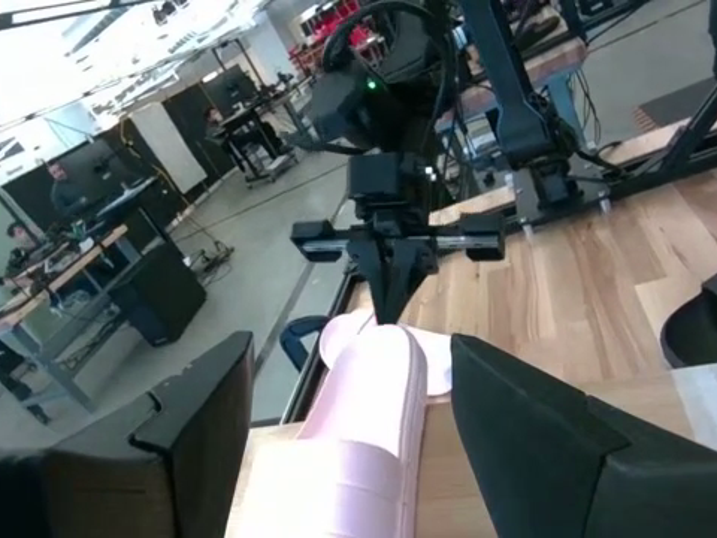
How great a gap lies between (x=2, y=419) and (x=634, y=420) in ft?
14.922

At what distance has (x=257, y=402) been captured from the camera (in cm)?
239.0

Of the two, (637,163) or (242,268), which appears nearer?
(637,163)

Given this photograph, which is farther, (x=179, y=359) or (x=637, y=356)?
(x=179, y=359)

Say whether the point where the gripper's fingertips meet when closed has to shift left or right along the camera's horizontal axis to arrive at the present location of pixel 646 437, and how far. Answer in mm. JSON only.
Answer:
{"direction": "right", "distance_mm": 37}

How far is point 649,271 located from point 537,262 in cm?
14.4

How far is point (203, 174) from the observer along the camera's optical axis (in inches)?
190.86

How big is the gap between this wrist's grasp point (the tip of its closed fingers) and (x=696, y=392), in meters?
0.242

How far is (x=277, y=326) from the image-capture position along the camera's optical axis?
2.988 meters

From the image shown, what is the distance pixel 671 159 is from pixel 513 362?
0.740 m

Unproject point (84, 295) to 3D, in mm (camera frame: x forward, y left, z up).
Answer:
(3418, 2043, -194)

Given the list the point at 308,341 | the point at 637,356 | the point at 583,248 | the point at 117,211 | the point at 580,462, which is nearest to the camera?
the point at 580,462

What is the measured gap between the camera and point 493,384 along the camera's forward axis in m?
0.086

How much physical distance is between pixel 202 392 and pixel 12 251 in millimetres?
4213

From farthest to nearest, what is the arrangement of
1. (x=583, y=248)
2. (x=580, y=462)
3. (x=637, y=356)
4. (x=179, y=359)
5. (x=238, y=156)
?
(x=238, y=156) > (x=179, y=359) > (x=583, y=248) > (x=637, y=356) > (x=580, y=462)

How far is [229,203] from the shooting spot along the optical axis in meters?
5.181

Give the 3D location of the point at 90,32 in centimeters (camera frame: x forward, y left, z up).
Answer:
(422.9, 246.8, 218.3)

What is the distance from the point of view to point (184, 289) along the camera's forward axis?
3.750 meters

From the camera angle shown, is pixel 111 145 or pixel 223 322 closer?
pixel 223 322

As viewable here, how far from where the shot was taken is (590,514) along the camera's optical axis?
6.4 centimetres

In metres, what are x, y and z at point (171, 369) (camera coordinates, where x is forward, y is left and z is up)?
(3.198, 1.286, -0.690)

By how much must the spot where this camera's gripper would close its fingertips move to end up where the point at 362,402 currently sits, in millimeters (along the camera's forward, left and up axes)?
(232, -2, -74)

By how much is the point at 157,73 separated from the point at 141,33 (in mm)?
390

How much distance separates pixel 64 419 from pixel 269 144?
3382 mm

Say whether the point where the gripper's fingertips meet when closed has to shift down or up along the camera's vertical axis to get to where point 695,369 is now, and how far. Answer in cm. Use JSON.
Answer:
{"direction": "down", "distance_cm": 3.5}

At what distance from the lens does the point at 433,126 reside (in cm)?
41.0

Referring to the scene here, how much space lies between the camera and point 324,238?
17.46 inches
